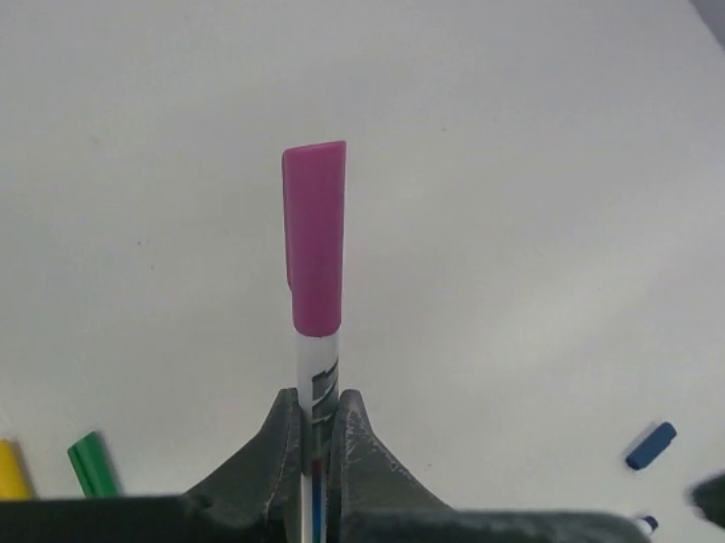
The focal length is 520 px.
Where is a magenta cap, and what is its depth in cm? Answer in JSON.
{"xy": [312, 169], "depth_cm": 9.9}
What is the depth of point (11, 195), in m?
0.284
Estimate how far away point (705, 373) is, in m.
0.384
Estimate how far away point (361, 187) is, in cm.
34.6
